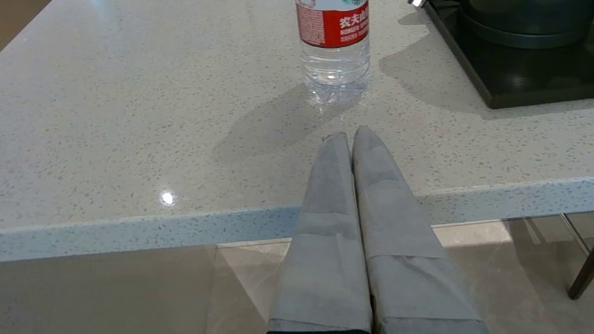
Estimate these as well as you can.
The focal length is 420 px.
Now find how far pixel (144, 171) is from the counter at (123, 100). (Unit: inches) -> About 4.6 in.
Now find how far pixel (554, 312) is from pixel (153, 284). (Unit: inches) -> About 40.4 in.
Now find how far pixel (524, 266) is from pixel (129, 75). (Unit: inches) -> About 46.6 in.
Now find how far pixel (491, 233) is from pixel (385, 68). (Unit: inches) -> About 40.9 in.
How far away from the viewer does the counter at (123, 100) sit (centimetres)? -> About 43.1 cm.
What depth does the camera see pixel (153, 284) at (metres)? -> About 0.868 m.
